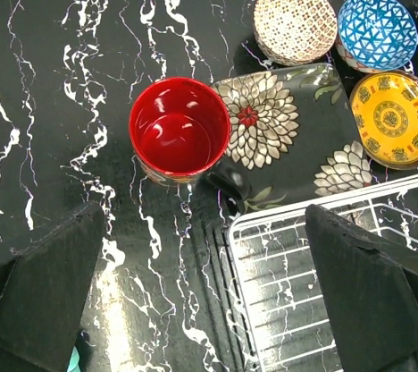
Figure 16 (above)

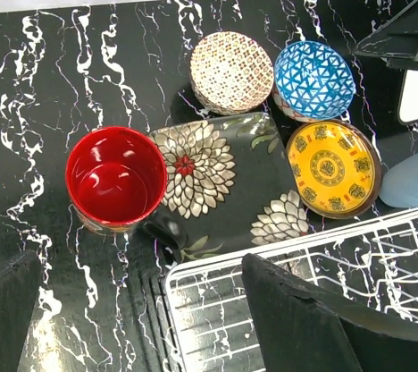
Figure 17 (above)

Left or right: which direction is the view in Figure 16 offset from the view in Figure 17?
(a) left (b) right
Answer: (a) left
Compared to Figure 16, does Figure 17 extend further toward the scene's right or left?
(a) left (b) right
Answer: (b) right
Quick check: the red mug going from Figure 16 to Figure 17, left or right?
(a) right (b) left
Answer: (b) left
